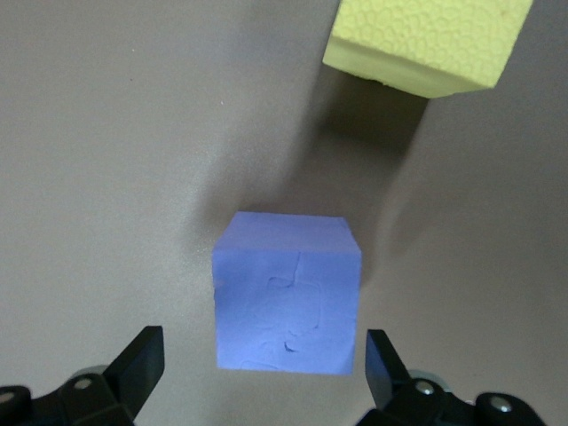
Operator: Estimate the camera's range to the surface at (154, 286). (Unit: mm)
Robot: 215mm
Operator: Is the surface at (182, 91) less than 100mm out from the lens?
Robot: no
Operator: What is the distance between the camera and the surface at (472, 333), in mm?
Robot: 212mm
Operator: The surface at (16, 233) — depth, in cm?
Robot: 21.0cm
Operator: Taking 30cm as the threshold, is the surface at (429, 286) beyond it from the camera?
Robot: no
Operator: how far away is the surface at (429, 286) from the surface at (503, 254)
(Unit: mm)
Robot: 45mm
